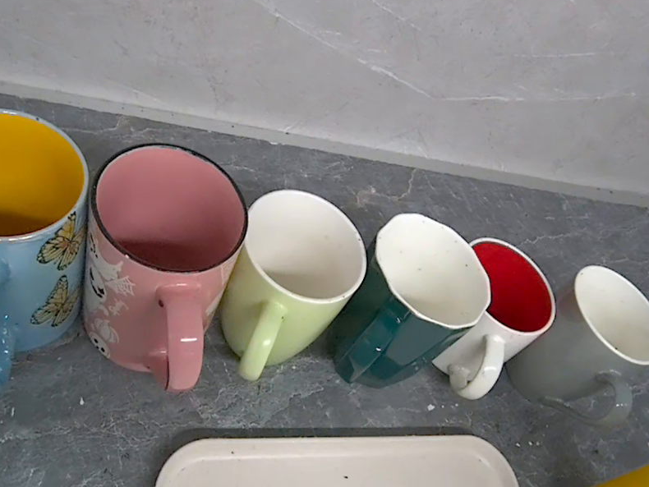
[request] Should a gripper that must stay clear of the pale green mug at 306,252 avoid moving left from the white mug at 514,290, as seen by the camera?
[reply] yes
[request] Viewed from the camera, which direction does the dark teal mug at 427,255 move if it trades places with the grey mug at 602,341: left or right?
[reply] right
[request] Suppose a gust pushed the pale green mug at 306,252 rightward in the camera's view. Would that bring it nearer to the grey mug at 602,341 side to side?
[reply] yes
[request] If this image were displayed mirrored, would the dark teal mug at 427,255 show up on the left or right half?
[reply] left
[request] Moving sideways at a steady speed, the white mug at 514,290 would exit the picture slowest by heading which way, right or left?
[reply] left
